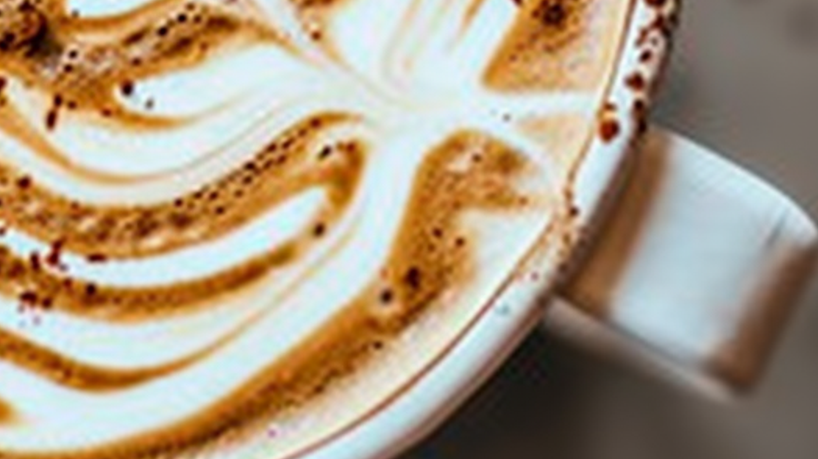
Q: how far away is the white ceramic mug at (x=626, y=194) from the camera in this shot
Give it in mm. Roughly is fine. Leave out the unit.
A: 289
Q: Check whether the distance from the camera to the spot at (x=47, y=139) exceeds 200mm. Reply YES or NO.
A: YES.
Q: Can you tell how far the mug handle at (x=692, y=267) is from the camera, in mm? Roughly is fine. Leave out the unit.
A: 288
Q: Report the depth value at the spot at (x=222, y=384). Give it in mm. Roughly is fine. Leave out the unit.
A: 292
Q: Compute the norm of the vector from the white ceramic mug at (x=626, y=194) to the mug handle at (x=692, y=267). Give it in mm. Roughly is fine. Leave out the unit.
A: 7
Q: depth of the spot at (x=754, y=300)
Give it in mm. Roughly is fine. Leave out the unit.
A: 288
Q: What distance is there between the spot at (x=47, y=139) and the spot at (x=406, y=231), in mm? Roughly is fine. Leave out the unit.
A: 26
